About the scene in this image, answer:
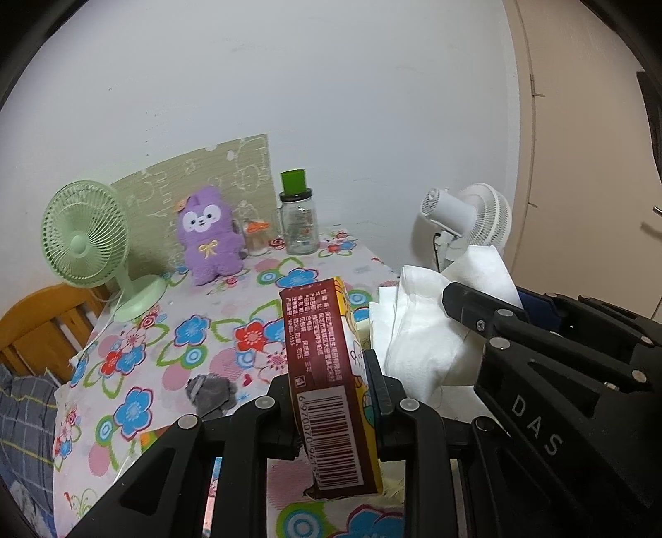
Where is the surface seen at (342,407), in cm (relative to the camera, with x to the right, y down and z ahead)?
(0.2, 3.3, 6.5)

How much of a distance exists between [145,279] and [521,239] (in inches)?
56.30

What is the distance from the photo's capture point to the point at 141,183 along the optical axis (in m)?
0.451

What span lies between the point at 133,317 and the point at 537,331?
625 millimetres

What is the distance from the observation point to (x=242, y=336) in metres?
0.373

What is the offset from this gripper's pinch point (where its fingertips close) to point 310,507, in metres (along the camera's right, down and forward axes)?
(-0.022, 0.170, 0.043)

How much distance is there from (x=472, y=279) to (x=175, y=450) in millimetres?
145

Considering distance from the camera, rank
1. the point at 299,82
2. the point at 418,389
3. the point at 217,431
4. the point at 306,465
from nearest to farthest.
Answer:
the point at 217,431 < the point at 418,389 < the point at 306,465 < the point at 299,82

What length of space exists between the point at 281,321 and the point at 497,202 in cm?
64.0

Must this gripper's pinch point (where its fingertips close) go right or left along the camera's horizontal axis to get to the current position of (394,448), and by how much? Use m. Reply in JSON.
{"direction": "right", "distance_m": 0.018}

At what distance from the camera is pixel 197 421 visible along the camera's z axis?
0.063m

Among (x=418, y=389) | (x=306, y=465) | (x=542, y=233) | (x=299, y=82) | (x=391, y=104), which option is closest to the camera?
(x=418, y=389)

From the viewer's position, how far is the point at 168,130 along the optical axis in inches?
16.40

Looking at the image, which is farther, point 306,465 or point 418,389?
point 306,465

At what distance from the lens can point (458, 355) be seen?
0.400ft

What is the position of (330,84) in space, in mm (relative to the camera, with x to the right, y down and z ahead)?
(-8, -527, 498)

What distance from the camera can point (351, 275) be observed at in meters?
0.484

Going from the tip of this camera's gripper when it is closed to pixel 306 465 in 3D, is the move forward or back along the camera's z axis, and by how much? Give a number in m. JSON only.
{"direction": "forward", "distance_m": 0.081}

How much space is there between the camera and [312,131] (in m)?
0.560

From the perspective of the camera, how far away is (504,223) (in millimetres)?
570

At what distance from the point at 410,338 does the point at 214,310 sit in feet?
1.307

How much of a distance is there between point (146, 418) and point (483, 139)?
1222 mm

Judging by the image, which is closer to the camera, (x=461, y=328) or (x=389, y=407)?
(x=389, y=407)

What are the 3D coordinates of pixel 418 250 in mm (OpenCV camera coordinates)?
(312, -145, 900)

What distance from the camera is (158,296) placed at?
1.582 ft

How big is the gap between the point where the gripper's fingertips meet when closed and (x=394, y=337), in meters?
0.034

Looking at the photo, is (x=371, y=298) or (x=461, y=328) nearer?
(x=461, y=328)
